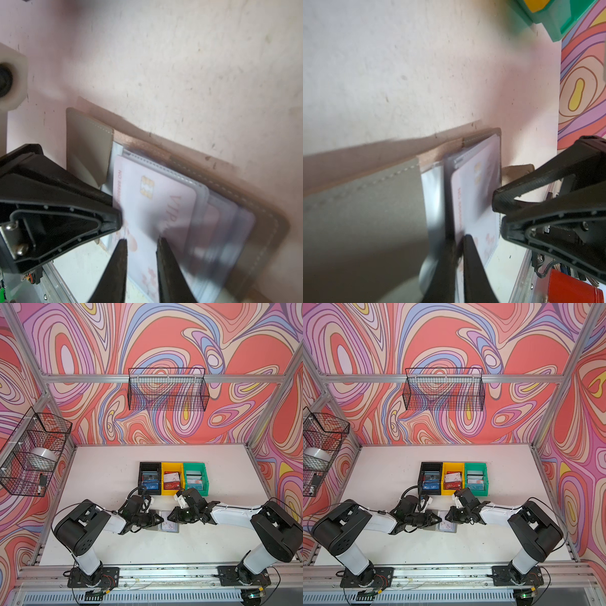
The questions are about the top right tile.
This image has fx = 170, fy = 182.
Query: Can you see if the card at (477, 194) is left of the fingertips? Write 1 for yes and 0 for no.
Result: 0
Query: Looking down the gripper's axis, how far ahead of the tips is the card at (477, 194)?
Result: 2.3 cm
